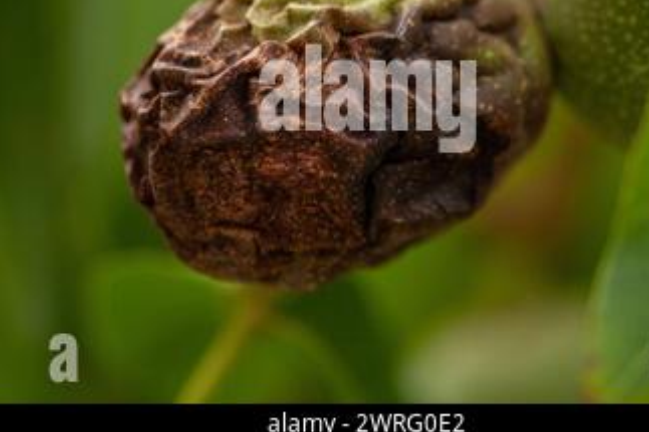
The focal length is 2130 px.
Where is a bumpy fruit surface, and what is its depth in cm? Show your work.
Location: (326, 169)
Edge pixels: (137, 197), (531, 21)
Apparent span = √((531 − 137)² + (197 − 21)²) = 432 px
Real span ≈ 4.8 cm
Distance from the camera = focal length × real span / apparent span = 2130 × 4.8 / 432 = 23.7 cm
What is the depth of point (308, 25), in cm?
23.5
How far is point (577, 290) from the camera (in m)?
0.368
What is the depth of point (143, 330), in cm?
31.9
